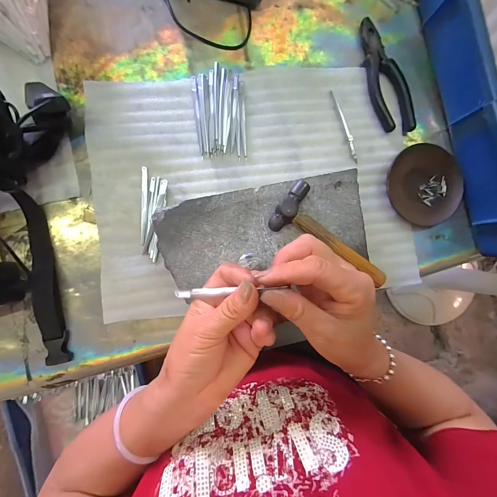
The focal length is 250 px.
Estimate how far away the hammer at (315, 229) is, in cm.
28.8
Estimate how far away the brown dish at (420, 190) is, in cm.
35.8
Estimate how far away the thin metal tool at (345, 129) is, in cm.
35.3
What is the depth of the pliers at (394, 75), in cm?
35.4
